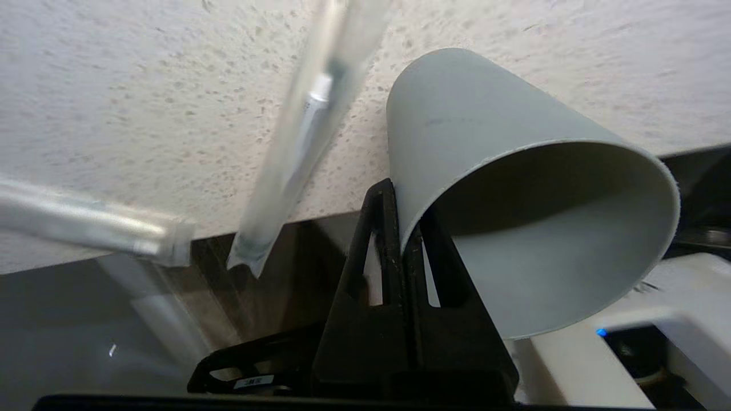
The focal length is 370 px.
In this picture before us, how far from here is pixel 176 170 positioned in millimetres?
239

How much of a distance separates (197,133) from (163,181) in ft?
0.15

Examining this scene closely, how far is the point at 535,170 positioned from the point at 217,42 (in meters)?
0.18

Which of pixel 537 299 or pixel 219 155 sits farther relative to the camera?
pixel 219 155

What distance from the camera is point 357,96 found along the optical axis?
213 millimetres

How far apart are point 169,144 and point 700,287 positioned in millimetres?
396

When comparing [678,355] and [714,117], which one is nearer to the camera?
[714,117]

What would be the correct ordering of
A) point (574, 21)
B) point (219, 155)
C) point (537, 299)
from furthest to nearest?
1. point (219, 155)
2. point (574, 21)
3. point (537, 299)

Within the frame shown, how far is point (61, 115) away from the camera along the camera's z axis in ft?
0.72

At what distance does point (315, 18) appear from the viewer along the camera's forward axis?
19.1cm

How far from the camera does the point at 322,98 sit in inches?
7.83

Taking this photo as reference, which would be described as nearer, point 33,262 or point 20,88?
point 20,88

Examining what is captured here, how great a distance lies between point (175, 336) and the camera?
68.7cm

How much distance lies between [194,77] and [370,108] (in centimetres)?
10.1

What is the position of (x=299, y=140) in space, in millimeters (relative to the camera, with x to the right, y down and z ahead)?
(-36, -39, 209)

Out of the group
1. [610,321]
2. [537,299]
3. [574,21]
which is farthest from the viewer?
[610,321]

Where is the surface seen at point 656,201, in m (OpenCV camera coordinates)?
(0.086, -0.002, 0.108)

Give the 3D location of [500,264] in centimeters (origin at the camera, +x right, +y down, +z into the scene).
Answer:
(6.0, 2.4, 16.3)

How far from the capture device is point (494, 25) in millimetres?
191

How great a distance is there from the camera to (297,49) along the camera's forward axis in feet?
0.66

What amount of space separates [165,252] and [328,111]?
16.0 centimetres

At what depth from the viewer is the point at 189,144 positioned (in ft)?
0.75

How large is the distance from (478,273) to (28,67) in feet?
0.87
